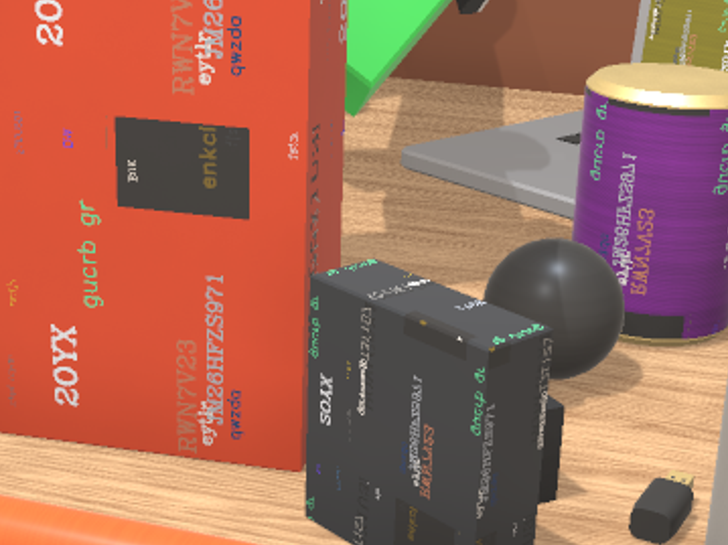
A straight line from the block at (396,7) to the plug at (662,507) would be 201 millimetres long.
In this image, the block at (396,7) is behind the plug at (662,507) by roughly 68 millimetres.
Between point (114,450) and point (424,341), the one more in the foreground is point (424,341).
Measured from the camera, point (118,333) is 477 millimetres away.
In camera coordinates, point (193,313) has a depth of 468 millimetres.
